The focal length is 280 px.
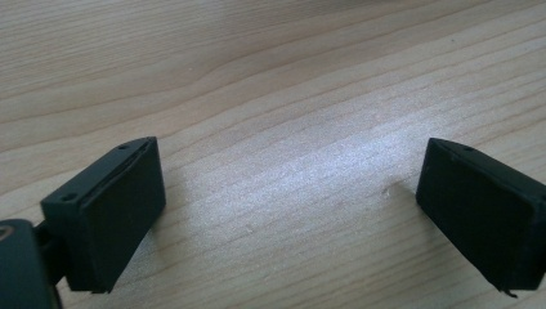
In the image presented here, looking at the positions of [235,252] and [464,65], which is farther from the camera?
[464,65]

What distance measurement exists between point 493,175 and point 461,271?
4.5 cm

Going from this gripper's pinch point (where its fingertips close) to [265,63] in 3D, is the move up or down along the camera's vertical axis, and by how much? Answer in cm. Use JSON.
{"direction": "up", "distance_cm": 4.2}

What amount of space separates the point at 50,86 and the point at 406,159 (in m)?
0.149

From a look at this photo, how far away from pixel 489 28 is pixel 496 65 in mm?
23

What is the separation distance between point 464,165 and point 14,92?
0.166 metres

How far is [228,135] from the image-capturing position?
11.0 cm

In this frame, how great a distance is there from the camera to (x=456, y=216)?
7.5 cm

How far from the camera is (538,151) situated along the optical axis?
10.9 cm

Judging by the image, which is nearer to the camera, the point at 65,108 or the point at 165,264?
the point at 165,264

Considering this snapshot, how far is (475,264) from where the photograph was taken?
0.070m

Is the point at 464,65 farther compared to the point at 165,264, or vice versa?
the point at 464,65

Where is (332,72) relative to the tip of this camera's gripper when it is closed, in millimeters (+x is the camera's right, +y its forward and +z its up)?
(16, 11, 38)

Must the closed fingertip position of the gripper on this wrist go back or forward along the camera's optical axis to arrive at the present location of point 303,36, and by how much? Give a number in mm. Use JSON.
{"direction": "forward", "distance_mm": 19}

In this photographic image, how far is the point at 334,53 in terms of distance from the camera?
0.418ft

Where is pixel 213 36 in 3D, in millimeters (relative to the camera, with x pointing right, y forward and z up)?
(-28, 130, 55)

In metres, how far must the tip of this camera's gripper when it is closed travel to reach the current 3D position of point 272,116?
0.020

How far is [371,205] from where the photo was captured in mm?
100

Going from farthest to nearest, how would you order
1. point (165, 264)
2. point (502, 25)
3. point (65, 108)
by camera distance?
1. point (502, 25)
2. point (65, 108)
3. point (165, 264)

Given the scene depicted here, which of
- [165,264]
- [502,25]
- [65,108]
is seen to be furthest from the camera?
[502,25]

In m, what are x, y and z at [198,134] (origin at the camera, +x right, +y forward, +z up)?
(-0.029, 0.110, 0.008)

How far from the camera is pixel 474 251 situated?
2.74 inches

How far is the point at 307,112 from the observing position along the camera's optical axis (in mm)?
114

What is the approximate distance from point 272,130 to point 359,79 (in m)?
0.046

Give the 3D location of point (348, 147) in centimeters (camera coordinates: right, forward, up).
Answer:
(2.9, 10.9, 0.3)

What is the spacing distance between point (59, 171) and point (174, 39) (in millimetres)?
74

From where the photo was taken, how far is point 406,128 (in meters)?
0.112
